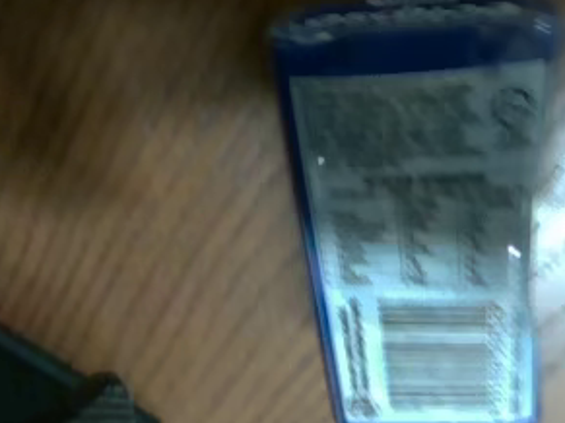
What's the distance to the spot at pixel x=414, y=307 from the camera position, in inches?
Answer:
3.9 inches
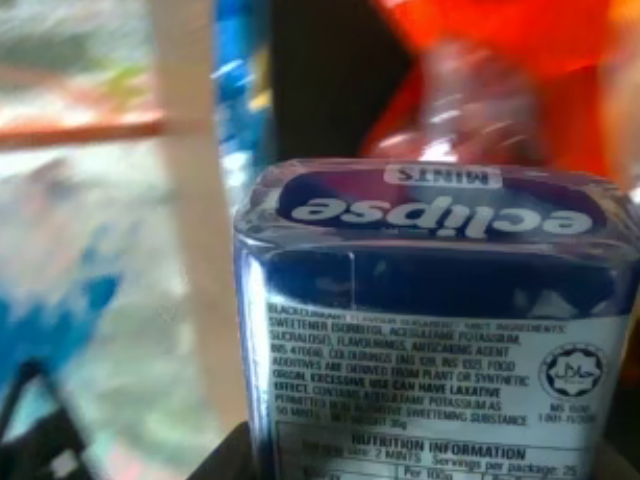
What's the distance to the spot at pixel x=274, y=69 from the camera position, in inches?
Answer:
7.9 inches
